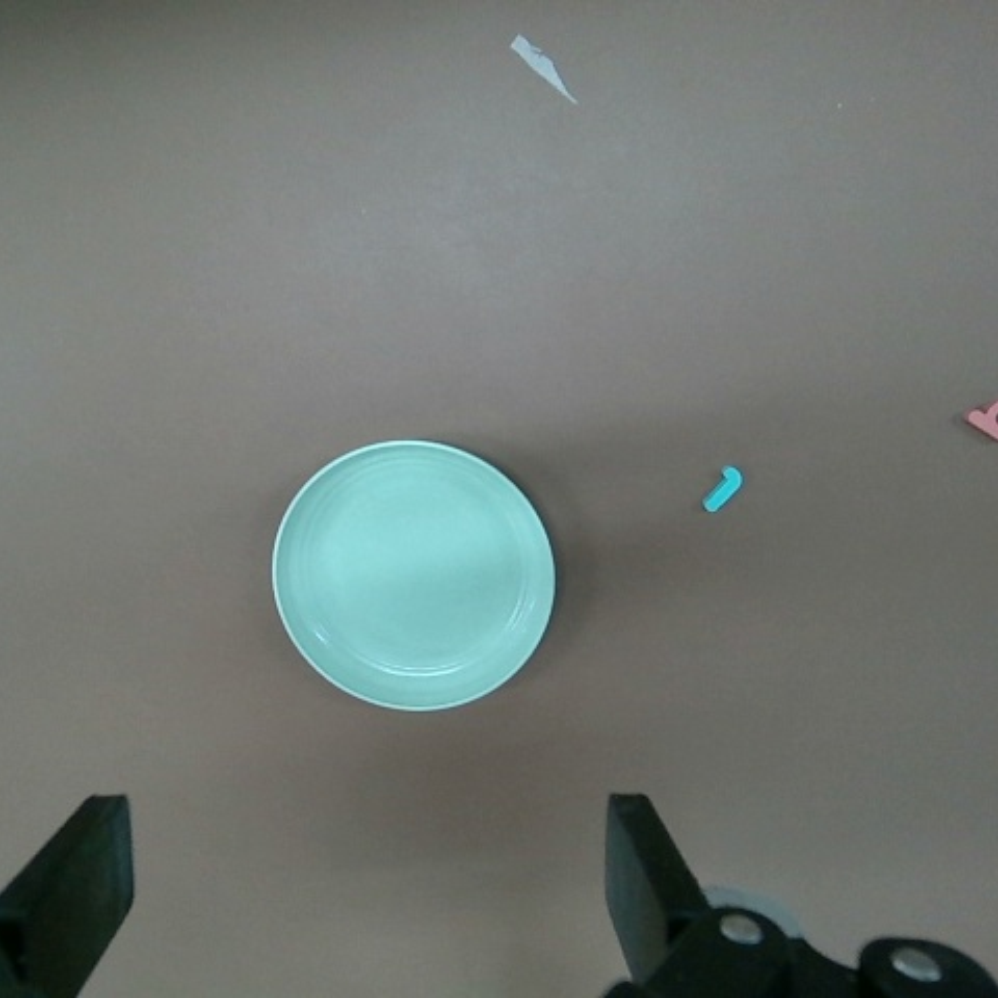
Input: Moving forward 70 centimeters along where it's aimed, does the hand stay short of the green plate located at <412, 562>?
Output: Nope.
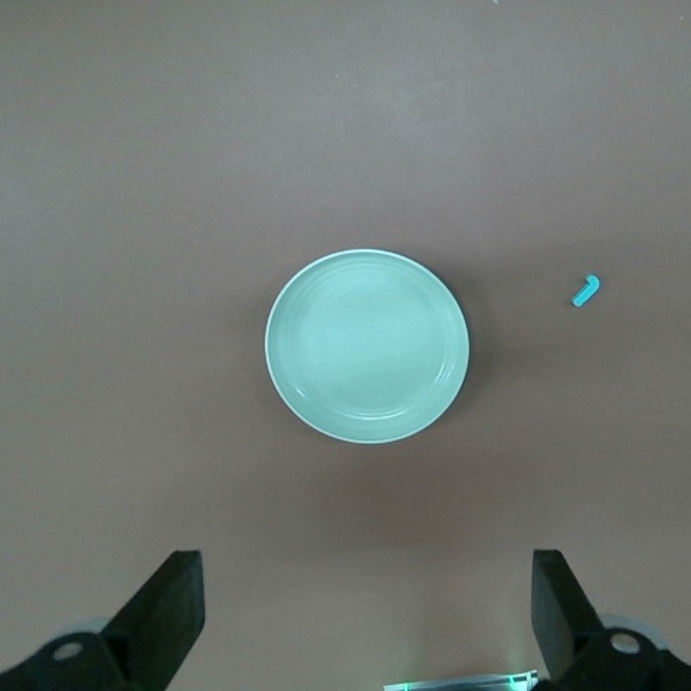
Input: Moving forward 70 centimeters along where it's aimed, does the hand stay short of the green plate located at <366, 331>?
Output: Nope.
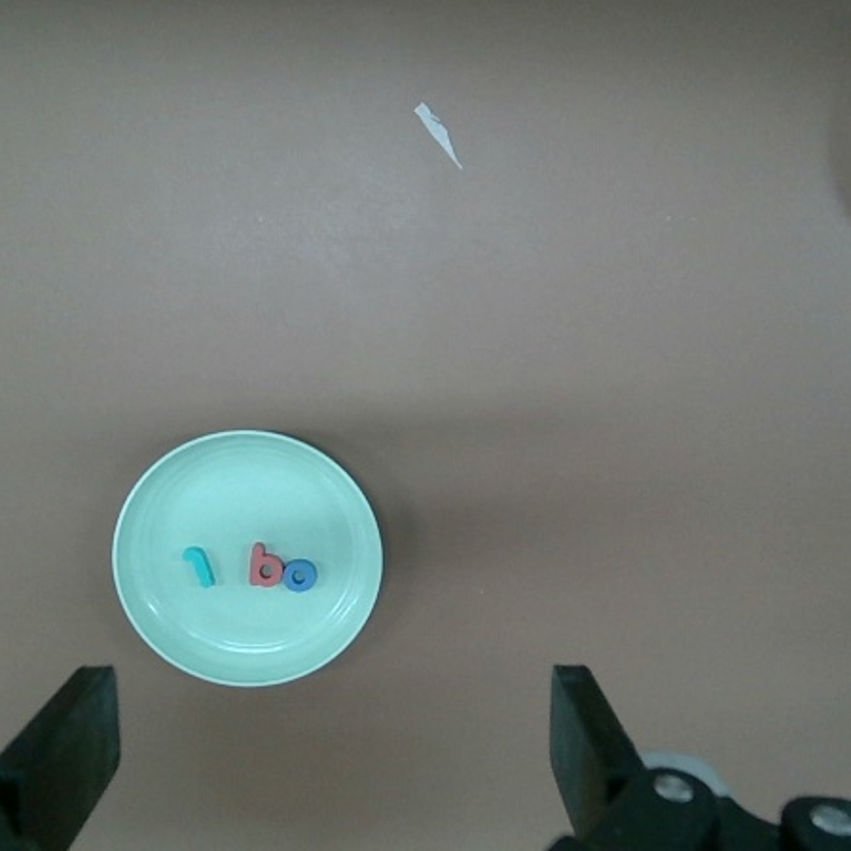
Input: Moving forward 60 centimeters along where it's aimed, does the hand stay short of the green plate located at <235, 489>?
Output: Nope.
